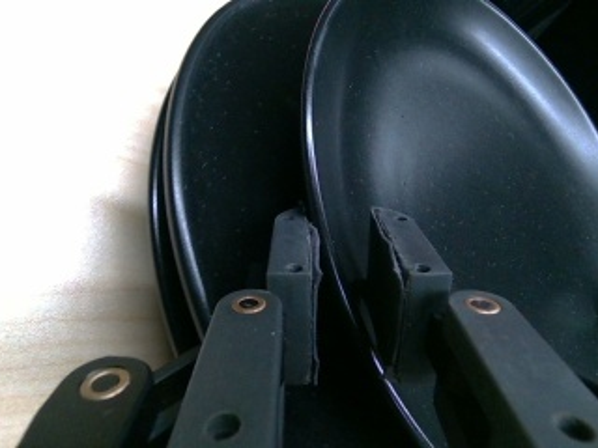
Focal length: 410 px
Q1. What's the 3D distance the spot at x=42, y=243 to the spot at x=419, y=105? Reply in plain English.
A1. Roughly 151 mm.

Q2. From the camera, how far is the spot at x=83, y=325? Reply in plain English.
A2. Approximately 99 mm.

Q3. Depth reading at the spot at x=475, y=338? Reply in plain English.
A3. 61 mm or so.

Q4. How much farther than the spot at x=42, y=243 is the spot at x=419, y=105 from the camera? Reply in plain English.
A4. 78 mm more distance.

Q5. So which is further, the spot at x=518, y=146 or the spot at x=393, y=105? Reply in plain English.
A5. The spot at x=518, y=146, I'd say.

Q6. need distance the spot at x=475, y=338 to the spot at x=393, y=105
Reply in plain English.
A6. Straight line: 127 mm.

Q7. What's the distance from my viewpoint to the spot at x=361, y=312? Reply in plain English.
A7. Close to 92 mm.

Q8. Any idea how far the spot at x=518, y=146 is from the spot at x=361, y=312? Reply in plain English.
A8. 163 mm

